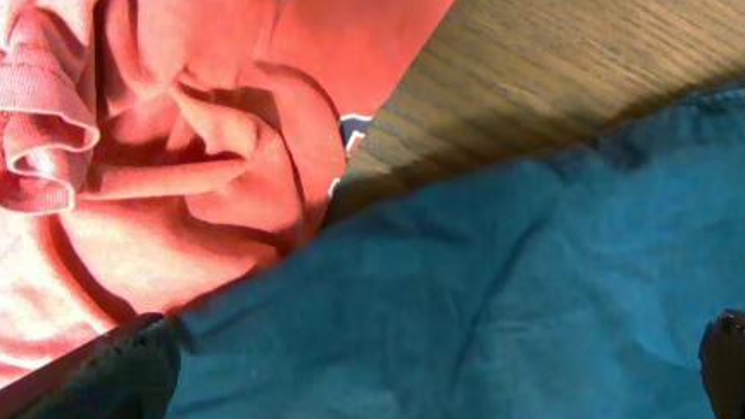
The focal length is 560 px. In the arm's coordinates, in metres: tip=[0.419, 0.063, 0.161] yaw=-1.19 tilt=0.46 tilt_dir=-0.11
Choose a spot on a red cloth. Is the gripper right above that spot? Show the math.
Red cloth: pixel (180, 14)
Going straight down, the gripper lands at: (355, 196)
Offset right in the picture ~ -0.062 m
Offset up in the picture ~ 0.071 m
Picture right, in the arm's axes = (cos(yaw), sin(yaw)) = (cos(-1.19), sin(-1.19)) = (0.372, -0.928)
Picture up, in the arm's axes = (-sin(yaw), cos(yaw)) = (0.928, 0.372)
Move = offset right * picture right + offset up * picture up = -0.062 * (0.372, -0.928) + 0.071 * (0.928, 0.372) = (0.043, 0.084) m
New position = tip + move = (0.419, 0.063) + (0.043, 0.084) = (0.462, 0.147) m
Distance to move = sqrt(0.043**2 + 0.084**2) = 0.094 m
Lined up (within 0.02 m)? 0.094 >= 0.02, so no
